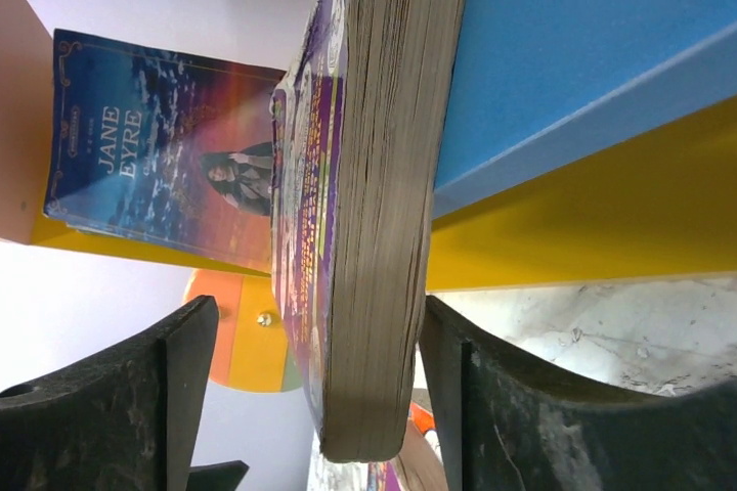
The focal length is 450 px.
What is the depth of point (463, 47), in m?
0.102
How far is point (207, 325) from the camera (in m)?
0.133
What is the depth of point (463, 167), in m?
0.094
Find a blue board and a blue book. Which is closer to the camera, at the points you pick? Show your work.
Blue board: at (582, 71), depth ≈ 6.4 cm
Blue book: at (161, 171), depth ≈ 33.8 cm
Comparison: 6.4 < 33.8
Closer: blue board
